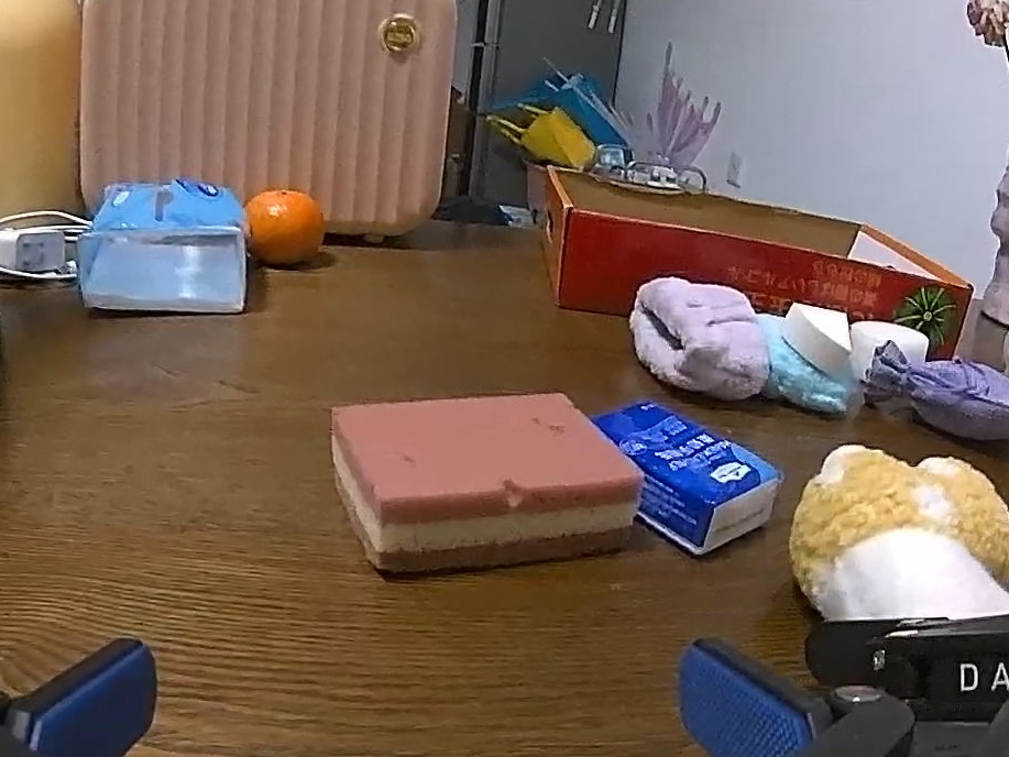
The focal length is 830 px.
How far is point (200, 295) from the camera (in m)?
0.48
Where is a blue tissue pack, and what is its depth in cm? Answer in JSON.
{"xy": [709, 491], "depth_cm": 29.2}
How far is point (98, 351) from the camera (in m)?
0.43
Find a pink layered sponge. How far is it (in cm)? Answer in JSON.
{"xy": [489, 481], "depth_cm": 27.3}
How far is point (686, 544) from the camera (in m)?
0.30
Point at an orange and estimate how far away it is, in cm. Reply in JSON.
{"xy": [287, 228], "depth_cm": 57.6}
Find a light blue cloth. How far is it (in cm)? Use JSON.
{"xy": [794, 382], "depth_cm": 42.8}
